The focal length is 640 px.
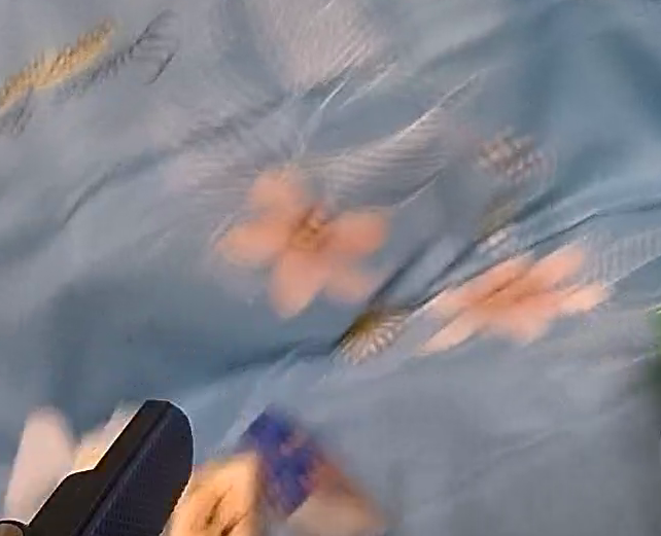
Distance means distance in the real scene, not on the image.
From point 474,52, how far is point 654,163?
0.18m

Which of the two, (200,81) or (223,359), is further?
(223,359)

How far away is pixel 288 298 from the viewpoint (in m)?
0.39

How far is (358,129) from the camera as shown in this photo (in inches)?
14.00

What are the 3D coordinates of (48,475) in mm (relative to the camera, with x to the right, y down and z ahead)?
(-164, 118, 325)

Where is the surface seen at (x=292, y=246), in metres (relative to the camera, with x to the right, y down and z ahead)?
(-0.023, -0.013, 0.380)

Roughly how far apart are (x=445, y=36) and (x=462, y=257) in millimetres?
144

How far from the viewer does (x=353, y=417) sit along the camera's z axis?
0.35 meters

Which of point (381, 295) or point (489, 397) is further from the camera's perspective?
point (381, 295)

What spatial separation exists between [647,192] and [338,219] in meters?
0.23

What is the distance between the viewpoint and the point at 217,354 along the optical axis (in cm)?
42.0

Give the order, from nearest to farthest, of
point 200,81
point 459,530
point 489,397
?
point 459,530
point 489,397
point 200,81

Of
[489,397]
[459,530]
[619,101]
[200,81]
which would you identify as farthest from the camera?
[619,101]

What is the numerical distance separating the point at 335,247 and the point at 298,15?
0.14m

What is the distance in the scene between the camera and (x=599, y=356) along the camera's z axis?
298mm

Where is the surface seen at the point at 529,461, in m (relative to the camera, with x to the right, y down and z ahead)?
(0.091, 0.093, 0.279)

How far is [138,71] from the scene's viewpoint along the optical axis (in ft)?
1.21

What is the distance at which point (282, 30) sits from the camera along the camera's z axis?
0.35 m

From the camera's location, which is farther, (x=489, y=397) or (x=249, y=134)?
(x=249, y=134)

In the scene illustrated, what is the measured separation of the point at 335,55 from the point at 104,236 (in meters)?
0.18

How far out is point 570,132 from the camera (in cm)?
39.9

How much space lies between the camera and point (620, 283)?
0.35m
